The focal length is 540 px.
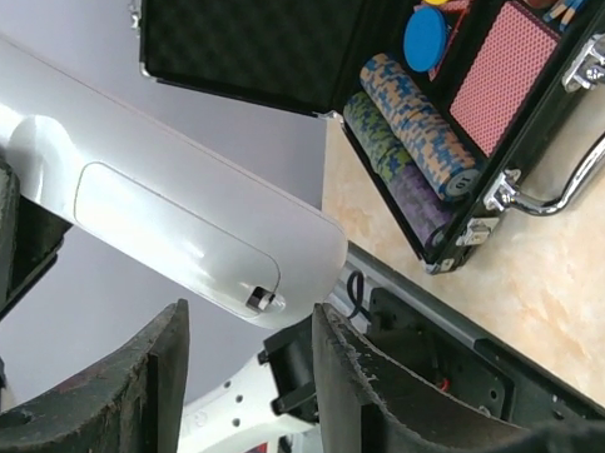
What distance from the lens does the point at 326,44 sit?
0.526 meters

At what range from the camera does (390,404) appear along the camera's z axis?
80 millimetres

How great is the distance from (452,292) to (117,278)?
16.86 inches

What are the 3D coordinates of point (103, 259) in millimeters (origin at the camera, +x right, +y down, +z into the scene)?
(-255, 42, 676)

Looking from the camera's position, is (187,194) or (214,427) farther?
(214,427)

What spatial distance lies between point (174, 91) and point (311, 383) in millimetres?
403

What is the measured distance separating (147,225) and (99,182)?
0.057 ft

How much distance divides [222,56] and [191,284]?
0.421 meters

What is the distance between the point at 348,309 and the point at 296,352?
19.8 centimetres

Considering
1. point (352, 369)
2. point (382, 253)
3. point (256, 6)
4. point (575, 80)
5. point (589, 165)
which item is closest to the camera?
point (352, 369)

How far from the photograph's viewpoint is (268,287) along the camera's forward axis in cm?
15.0

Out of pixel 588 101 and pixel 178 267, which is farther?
pixel 588 101

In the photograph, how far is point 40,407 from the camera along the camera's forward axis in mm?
76

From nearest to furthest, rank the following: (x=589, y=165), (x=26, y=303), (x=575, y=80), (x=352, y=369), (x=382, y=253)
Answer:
1. (x=352, y=369)
2. (x=575, y=80)
3. (x=589, y=165)
4. (x=382, y=253)
5. (x=26, y=303)

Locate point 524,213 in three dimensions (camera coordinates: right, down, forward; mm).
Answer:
(157, -9, 398)

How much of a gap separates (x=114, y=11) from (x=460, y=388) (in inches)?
20.94

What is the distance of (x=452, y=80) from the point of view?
42.7 cm

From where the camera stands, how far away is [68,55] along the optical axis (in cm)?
59.8

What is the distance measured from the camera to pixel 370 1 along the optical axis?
1.609 ft

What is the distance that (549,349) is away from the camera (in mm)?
385

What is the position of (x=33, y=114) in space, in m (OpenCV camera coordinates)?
(-0.072, -0.030, 0.140)

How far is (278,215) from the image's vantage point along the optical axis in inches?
5.90

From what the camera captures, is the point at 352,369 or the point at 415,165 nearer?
the point at 352,369
